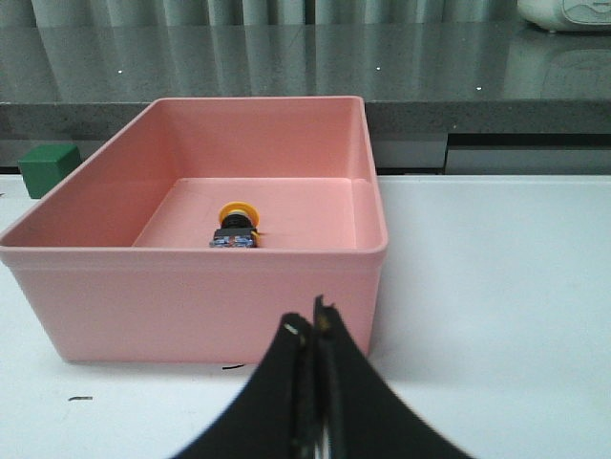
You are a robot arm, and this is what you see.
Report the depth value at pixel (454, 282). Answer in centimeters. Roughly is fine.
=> 40 centimetres
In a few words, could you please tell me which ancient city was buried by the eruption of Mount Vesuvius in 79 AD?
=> Pompeii, in Roman Italy
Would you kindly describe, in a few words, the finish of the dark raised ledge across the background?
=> Glossy with fine speckles
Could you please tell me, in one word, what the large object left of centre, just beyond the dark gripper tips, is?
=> Bin
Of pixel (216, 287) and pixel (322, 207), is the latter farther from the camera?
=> Yes
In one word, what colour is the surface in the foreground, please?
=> White
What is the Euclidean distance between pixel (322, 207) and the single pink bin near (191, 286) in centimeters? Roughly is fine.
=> 25 centimetres
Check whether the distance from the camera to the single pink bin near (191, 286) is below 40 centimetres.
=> Yes
